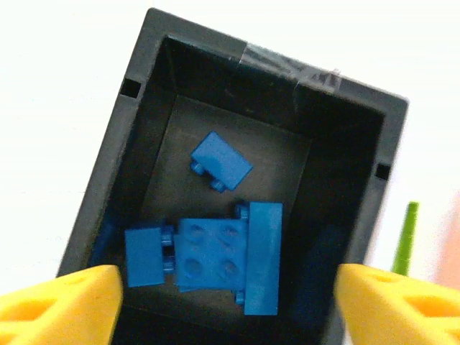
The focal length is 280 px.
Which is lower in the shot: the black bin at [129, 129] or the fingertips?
the fingertips

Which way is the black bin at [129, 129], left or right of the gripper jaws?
left

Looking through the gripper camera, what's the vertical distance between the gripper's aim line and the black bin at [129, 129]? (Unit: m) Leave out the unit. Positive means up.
0.039

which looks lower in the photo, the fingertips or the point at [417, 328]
the point at [417, 328]

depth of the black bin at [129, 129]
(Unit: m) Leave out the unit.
0.111

